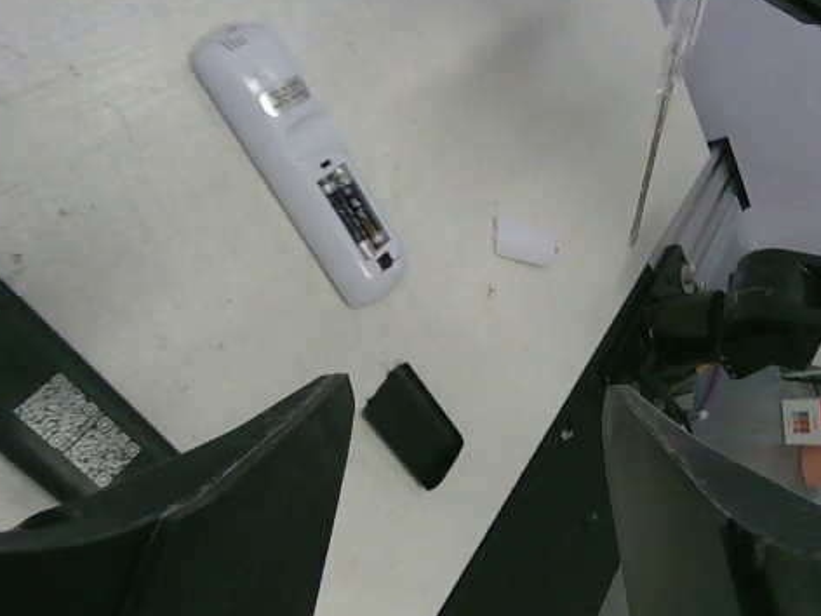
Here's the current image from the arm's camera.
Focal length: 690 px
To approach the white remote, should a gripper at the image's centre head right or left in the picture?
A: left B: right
A
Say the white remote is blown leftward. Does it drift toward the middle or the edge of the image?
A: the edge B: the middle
A
